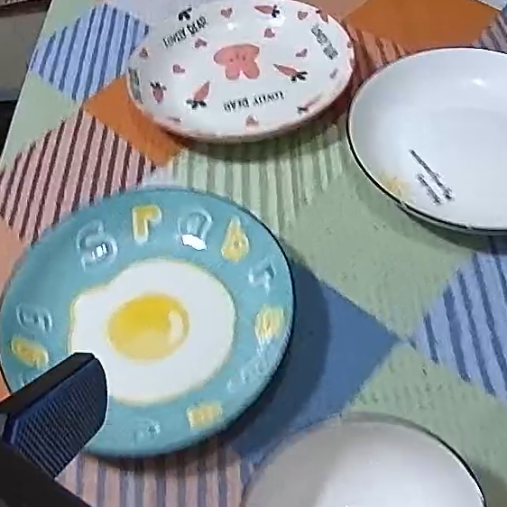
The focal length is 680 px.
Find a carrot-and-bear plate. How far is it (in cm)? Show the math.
Position in the image: (247, 67)
Endpoints: (127, 85), (353, 52)
Span in pixels = √((353 - 127)² + (85 - 52)²) = 228 px
True span ≈ 19.6 cm
Depth = focal length × true span / span in pixels = 680 × 19.6 / 228 = 58.5 cm
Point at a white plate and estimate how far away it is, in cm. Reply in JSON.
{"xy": [478, 140], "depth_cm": 52.8}
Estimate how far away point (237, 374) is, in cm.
40.0
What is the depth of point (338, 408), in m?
0.40
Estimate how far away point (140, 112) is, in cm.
57.7
